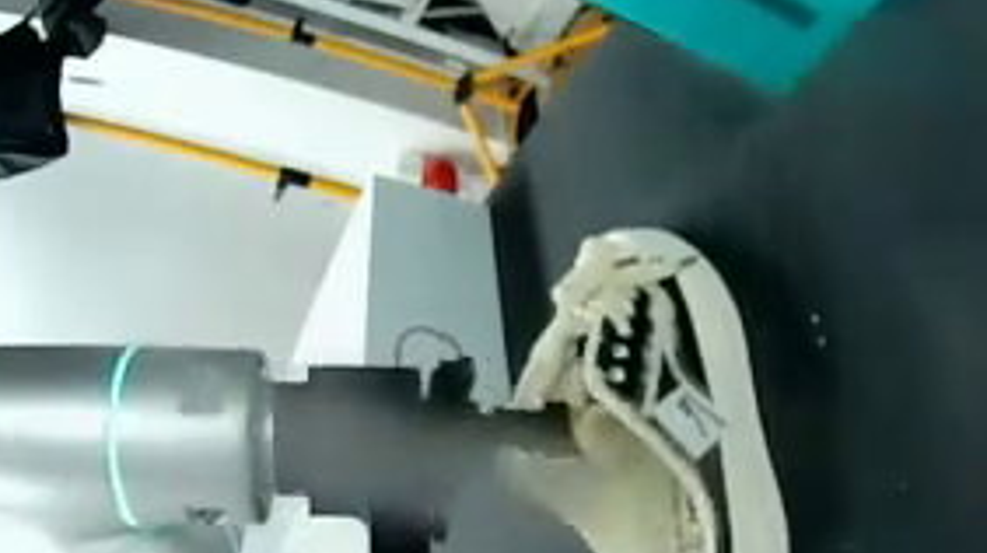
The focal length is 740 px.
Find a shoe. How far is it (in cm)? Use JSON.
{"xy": [610, 376], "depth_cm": 38.5}
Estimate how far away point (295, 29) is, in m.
2.003
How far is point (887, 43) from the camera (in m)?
0.358
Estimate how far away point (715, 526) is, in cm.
34.5
